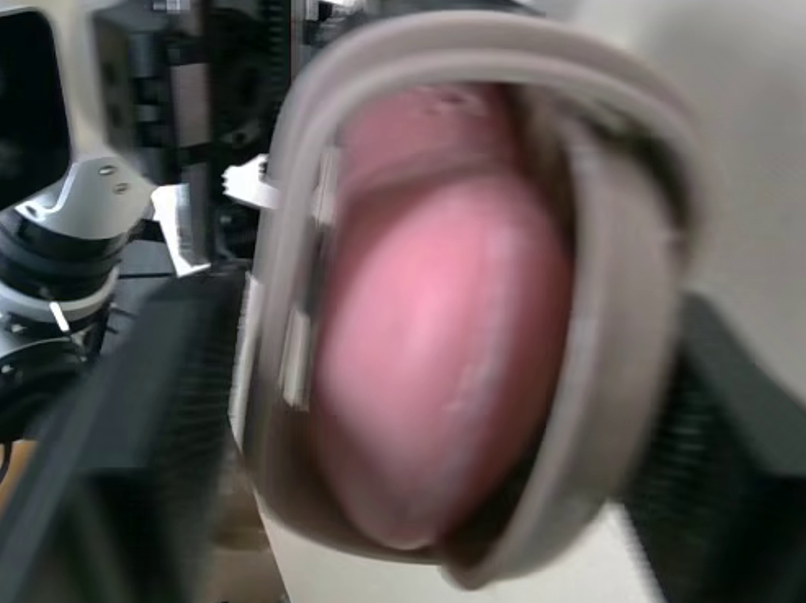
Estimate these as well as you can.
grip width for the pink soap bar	2.6cm
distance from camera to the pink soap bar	5.9cm
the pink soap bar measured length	4.9cm
